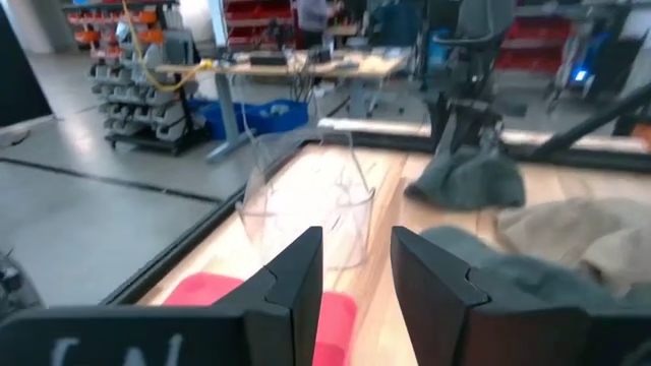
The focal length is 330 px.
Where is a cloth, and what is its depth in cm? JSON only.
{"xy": [471, 179], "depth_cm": 52.3}
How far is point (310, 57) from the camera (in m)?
2.363
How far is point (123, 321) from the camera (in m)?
0.035
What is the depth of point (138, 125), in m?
3.248
